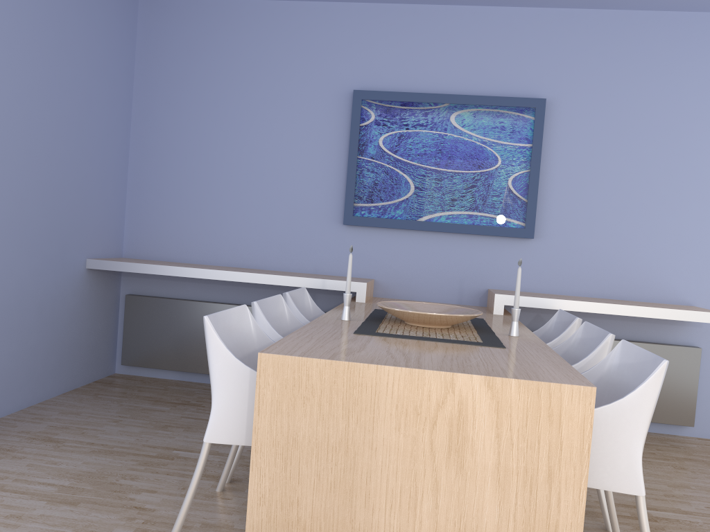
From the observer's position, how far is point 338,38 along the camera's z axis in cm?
418

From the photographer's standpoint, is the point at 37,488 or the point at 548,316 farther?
the point at 548,316

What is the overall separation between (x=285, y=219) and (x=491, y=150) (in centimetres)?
146

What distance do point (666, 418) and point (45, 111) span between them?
4.16m

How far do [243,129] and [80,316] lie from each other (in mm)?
1641

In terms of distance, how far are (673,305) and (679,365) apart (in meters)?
0.38

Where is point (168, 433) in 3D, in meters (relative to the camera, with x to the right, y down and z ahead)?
(-0.98, 0.88, 3.23)

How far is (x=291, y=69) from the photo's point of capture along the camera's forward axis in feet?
13.9

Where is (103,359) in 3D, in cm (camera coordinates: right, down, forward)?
(-175, 65, 428)

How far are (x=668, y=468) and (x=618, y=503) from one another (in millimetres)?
725

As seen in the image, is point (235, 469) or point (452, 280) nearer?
point (235, 469)

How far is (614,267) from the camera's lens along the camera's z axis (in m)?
3.98

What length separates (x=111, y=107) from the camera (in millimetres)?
4110

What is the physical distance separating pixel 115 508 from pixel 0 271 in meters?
1.54

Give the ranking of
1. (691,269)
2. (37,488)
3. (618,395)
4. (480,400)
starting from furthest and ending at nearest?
(691,269) > (37,488) > (618,395) > (480,400)

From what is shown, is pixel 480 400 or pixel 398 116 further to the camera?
pixel 398 116

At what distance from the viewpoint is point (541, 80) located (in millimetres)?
4011

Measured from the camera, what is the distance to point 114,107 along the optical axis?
13.6 ft

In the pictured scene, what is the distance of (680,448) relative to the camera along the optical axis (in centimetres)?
368

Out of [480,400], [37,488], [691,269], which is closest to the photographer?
[480,400]

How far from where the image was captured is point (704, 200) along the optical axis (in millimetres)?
3903

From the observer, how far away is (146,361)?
4.33m

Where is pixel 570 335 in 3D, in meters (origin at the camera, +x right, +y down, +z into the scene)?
(1.08, 0.35, 3.08)
